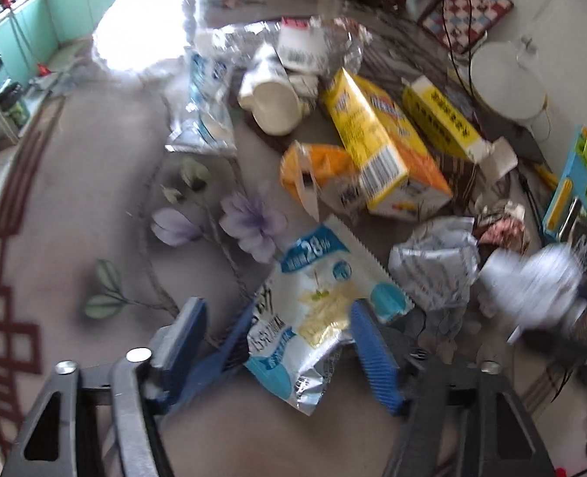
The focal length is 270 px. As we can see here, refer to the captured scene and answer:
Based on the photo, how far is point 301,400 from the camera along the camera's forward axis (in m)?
0.124

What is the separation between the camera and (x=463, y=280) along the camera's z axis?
132 millimetres

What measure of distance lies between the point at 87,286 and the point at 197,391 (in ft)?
0.317

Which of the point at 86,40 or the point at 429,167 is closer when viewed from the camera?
the point at 429,167

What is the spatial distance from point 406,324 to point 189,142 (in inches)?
7.99

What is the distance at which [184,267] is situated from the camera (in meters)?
0.154

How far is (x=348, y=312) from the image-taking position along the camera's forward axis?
6.00 inches

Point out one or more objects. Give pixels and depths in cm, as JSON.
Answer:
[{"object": "yellow carton", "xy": [377, 143], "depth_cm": 15.3}, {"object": "glossy blue-and-white snack wrapper", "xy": [317, 304], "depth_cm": 15.8}, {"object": "torn orange packet", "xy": [317, 170], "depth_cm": 13.1}]

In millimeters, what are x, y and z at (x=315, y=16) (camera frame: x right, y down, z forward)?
(48, -400, 360)

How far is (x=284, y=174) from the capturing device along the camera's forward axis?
144 mm

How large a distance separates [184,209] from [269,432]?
0.153 metres

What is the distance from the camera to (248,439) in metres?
0.121

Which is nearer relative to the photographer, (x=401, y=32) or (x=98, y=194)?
(x=98, y=194)

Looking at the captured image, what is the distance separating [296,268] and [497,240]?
0.173 m

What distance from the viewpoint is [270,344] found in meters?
0.136

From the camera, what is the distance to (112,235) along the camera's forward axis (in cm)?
15.0

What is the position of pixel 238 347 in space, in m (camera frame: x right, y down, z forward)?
(-0.031, 0.063, 0.143)

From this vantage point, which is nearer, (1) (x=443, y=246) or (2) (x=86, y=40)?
(1) (x=443, y=246)
